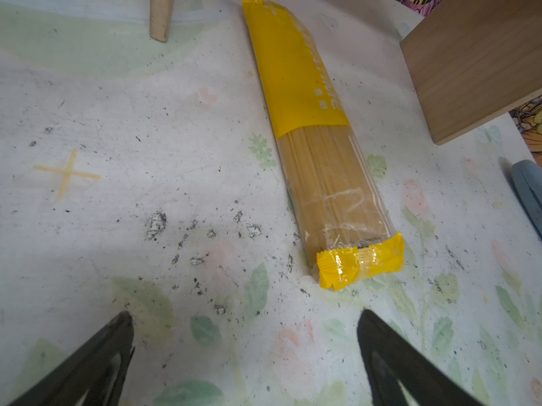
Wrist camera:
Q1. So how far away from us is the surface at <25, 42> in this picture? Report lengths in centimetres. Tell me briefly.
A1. I'd say 13.5 centimeters.

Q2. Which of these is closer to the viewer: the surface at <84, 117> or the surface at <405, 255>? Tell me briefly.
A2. Going with the surface at <84, 117>.

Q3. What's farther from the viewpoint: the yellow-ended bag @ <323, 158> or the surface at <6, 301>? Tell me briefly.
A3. The yellow-ended bag @ <323, 158>.

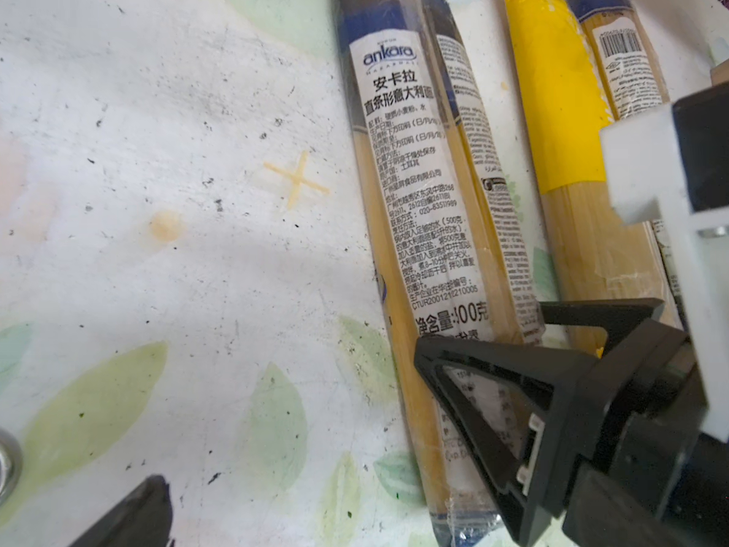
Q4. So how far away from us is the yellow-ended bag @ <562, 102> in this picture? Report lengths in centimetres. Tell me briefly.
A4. I'd say 26.9 centimeters.

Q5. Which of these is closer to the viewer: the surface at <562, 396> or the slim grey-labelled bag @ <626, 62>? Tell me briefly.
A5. Going with the surface at <562, 396>.

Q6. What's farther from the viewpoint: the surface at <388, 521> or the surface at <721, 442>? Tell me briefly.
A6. The surface at <388, 521>.

